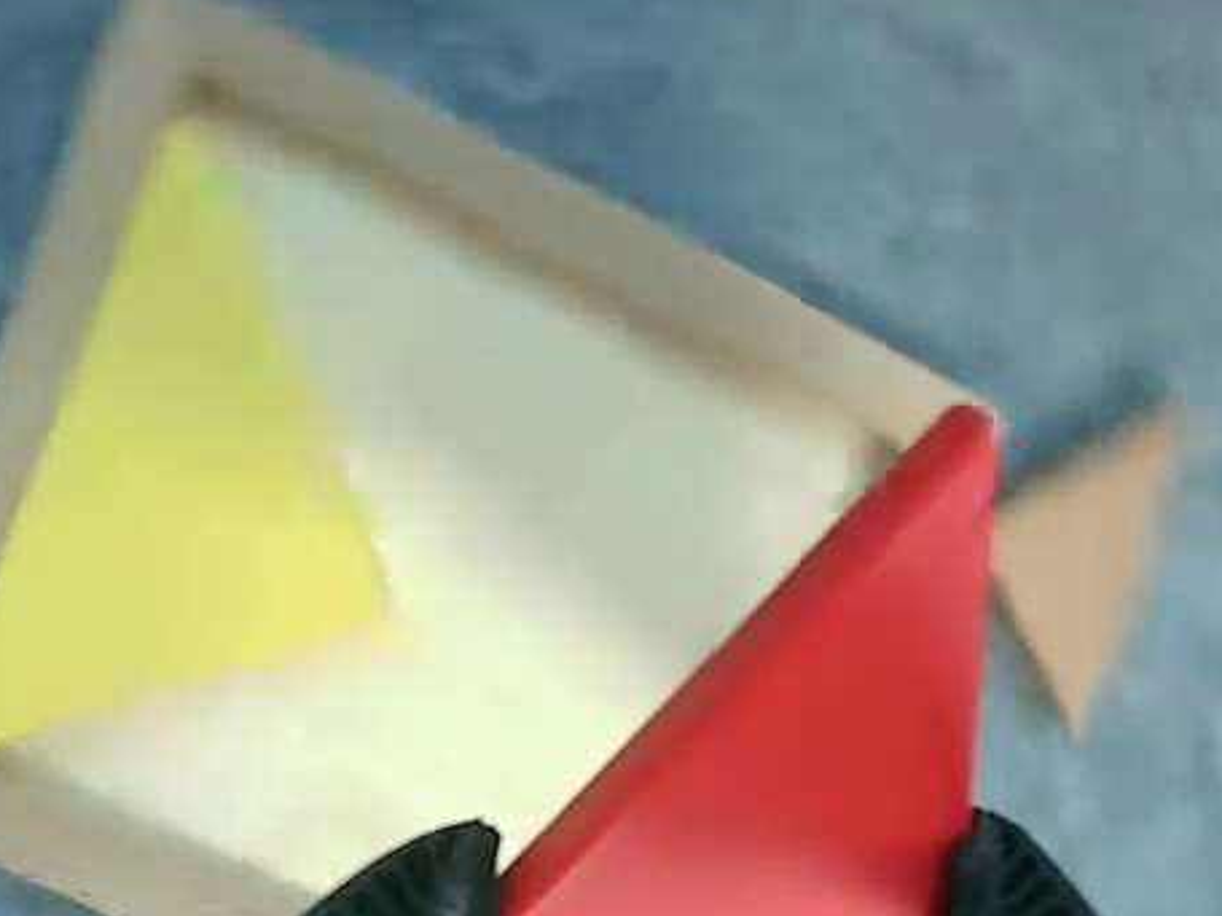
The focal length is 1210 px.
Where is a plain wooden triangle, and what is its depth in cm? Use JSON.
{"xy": [1072, 538], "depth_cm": 16.6}
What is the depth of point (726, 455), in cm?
16.9
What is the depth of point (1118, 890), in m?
0.187
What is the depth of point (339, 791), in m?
0.177
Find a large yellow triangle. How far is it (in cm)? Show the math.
Position in the image: (189, 541)
Edges: (49, 438), (377, 567)
Apparent size = sqrt((377 - 49)**2 + (567 - 438)**2) = 352 px
Actual size ~ 4.4 cm
Depth = focal length * actual size / apparent size = 1210 * 4.4 / 352 = 15.1 cm
